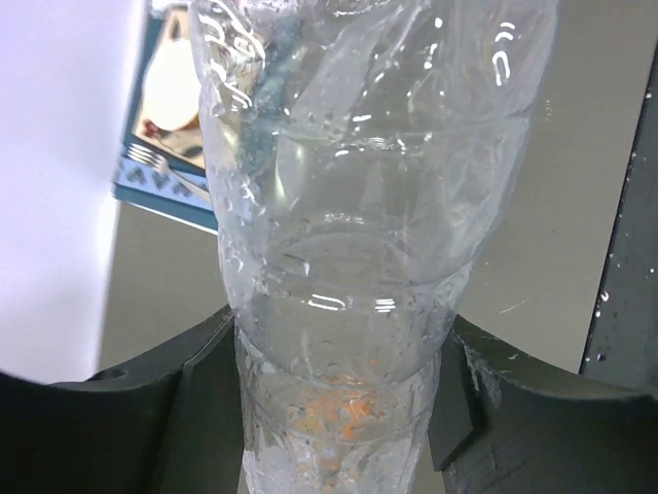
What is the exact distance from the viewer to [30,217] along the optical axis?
603 mm

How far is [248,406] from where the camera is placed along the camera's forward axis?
0.357 ft

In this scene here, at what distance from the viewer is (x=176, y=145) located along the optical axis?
1.966 ft

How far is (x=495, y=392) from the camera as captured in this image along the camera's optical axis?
0.244ft

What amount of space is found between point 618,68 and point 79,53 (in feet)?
2.355

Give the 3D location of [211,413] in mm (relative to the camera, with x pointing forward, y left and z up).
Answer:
(89, 27, -37)

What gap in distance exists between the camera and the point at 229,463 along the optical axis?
10.3 cm

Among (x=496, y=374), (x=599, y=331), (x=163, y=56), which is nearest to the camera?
(x=496, y=374)

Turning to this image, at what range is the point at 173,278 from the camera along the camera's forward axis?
2.055ft

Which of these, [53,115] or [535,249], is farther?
[53,115]

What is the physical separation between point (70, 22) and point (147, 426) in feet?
2.450

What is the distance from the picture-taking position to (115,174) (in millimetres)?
687

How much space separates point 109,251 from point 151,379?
0.727m

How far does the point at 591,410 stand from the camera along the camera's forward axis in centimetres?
4.9

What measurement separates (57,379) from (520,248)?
29.84 inches

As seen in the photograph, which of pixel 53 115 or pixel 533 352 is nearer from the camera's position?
pixel 533 352

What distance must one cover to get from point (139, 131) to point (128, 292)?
0.268 metres

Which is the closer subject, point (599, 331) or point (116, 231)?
point (599, 331)

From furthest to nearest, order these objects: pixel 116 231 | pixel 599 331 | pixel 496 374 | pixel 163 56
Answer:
pixel 116 231 > pixel 163 56 > pixel 599 331 > pixel 496 374

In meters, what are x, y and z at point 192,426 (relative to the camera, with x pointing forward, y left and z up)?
(0.078, 0.028, -0.035)

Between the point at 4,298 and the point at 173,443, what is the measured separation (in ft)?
2.304

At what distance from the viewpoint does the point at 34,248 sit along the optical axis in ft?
2.020

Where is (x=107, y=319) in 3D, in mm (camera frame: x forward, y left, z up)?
(702, 399, -126)
